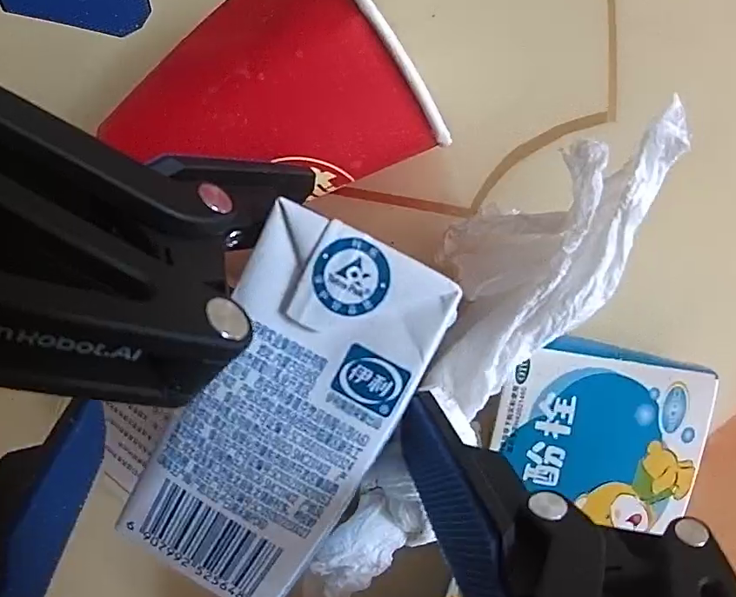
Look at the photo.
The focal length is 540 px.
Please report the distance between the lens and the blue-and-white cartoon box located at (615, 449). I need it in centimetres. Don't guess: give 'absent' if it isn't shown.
12.4 centimeters
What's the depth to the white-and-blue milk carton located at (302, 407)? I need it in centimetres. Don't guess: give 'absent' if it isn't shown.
9.8 centimeters
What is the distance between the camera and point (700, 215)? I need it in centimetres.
14.3 centimeters
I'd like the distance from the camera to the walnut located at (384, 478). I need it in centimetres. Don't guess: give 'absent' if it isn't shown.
absent
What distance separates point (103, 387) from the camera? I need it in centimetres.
6.8 centimeters
